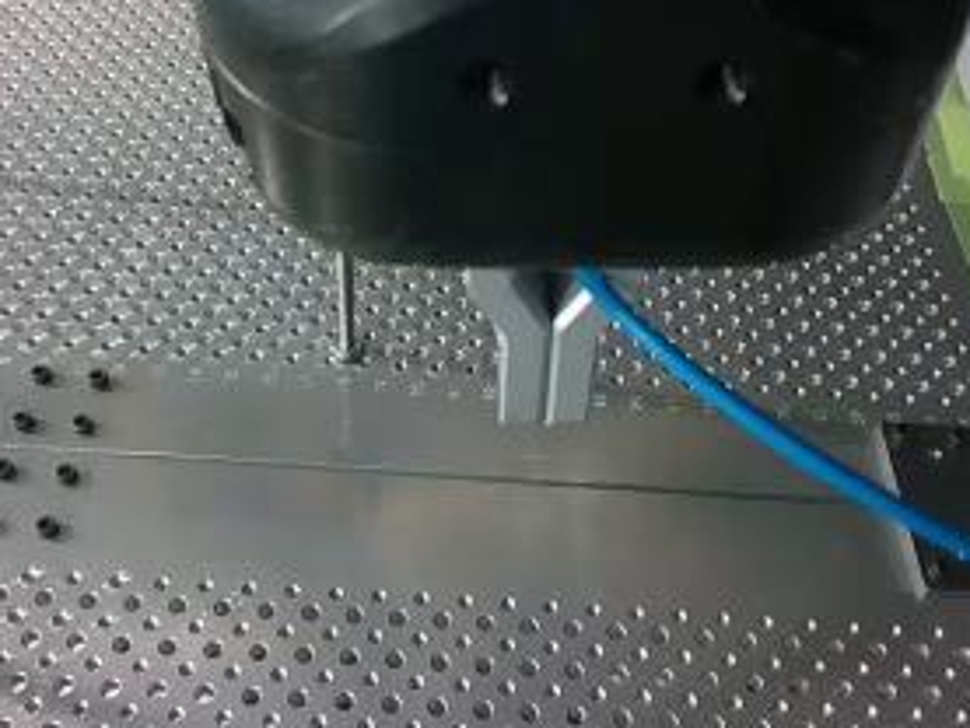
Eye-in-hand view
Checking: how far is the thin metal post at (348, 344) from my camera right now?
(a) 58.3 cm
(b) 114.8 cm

a

